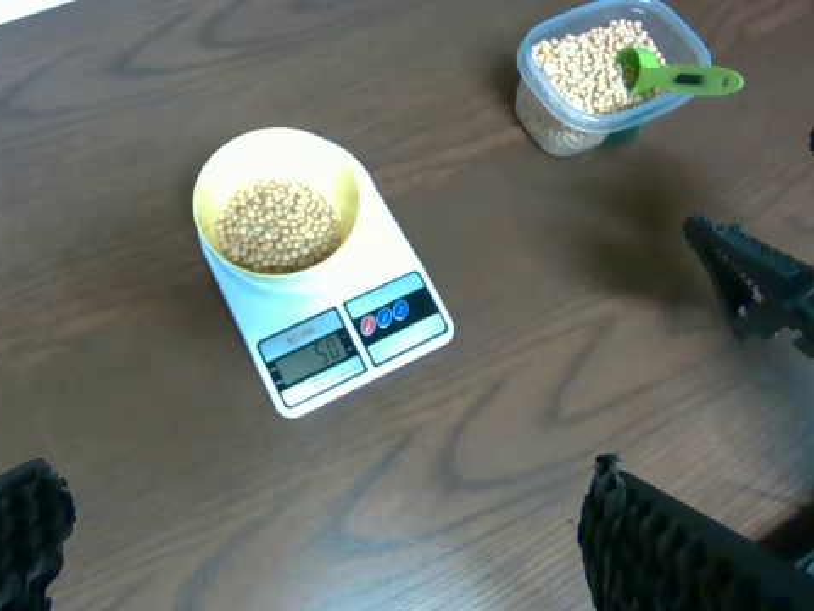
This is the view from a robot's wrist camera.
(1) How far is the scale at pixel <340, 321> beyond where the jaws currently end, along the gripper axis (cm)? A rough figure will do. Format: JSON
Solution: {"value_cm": 30}
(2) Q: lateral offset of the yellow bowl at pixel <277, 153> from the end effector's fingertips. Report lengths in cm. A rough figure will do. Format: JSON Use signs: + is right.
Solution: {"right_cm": -4}
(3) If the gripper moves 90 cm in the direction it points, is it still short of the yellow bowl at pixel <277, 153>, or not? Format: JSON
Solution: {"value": false}
